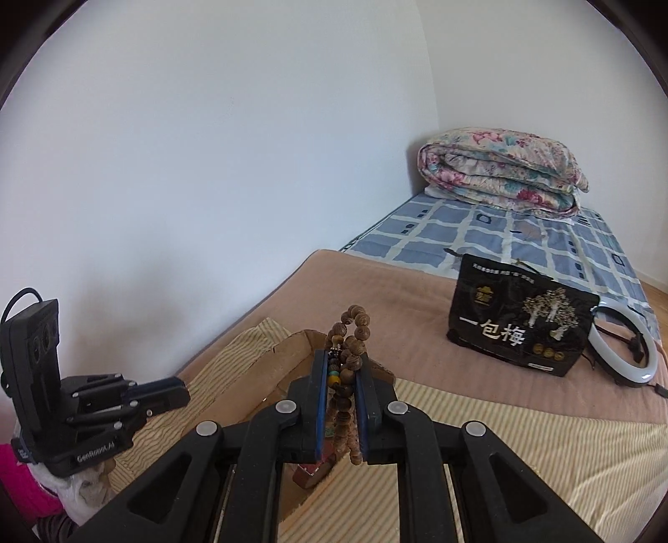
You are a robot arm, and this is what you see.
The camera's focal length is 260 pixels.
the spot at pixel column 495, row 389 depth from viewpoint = 30.7 cm
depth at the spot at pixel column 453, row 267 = 57.4 cm
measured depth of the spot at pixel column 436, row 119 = 114.7 cm
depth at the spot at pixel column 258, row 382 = 34.5 cm
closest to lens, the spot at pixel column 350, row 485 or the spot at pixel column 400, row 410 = The spot at pixel column 400, row 410
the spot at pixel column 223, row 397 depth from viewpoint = 30.3 cm
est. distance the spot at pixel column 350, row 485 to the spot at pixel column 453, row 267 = 51.3 cm
